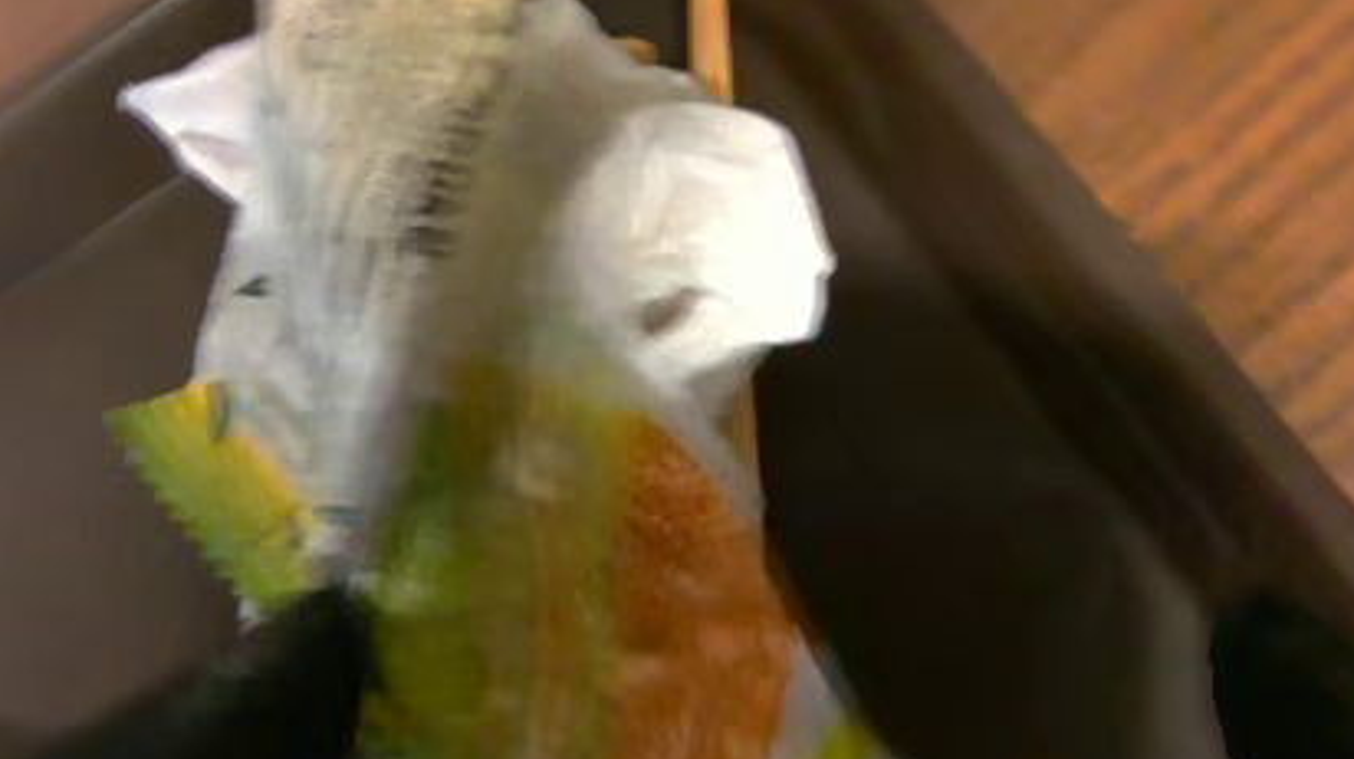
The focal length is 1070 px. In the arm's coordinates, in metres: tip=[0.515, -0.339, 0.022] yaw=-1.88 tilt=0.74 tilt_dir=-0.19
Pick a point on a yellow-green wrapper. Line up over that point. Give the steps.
Yellow-green wrapper: pixel (524, 510)
Spot straight below the gripper: (782, 645)
Gap right in the image ≈ -0.018 m
Gap up in the image ≈ 0.011 m
Image right, in the arm's axes = (cos(yaw), sin(yaw)) = (cos(-1.88), sin(-1.88)) = (-0.304, -0.953)
Image up, in the arm's axes = (-sin(yaw), cos(yaw)) = (0.953, -0.304)
Move = gap right × image right + gap up × image up = -0.018 × (-0.304, -0.953) + 0.011 × (0.953, -0.304) = (0.016, 0.014) m
New position = tip + move = (0.515, -0.339) + (0.016, 0.014) = (0.531, -0.325) m
Distance to move = √(0.016² + 0.014²) = 0.021 m
Lined up to begin with (within 0.02 m)? 0.021 ≥ 0.02, so no
